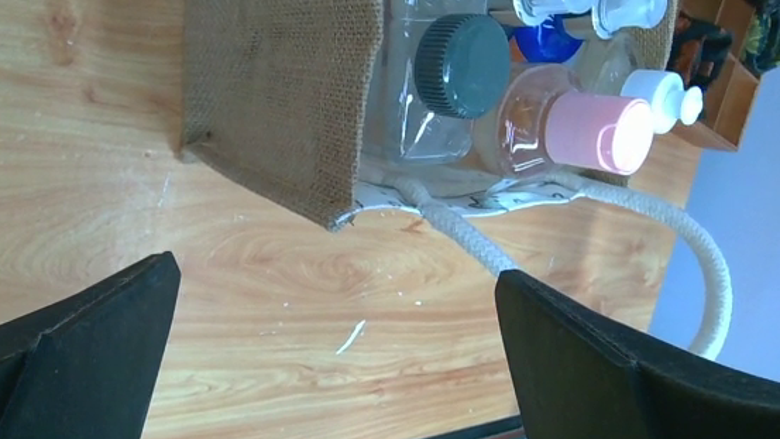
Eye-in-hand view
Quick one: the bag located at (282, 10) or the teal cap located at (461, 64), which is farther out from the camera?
Seen from the camera, of the teal cap located at (461, 64) and the bag located at (282, 10) the further one is the bag.
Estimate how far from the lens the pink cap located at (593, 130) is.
The z-distance from the camera to the pink cap located at (593, 130) is 21.2 cm.
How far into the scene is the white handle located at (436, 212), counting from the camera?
Seen from the camera, the white handle located at (436, 212) lies at a depth of 22.0 cm.
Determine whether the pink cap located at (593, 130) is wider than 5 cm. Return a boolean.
False
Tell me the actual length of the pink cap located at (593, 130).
A ruler laid along the pink cap located at (593, 130) would read about 4.1 cm.
